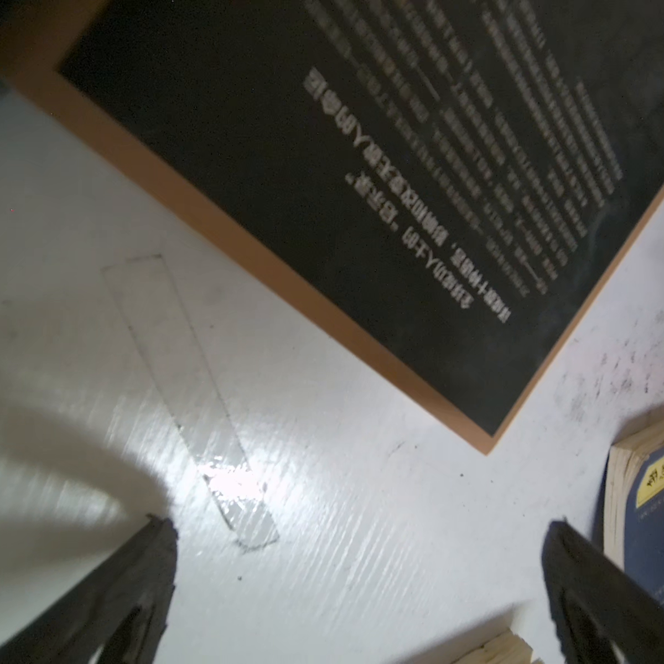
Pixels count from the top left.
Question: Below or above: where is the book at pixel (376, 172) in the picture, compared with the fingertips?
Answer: above

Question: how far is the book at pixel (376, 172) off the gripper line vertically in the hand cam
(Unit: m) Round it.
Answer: 0.08 m up

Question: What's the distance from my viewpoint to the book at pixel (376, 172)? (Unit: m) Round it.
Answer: approx. 0.09 m

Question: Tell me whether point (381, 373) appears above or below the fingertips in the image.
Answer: above

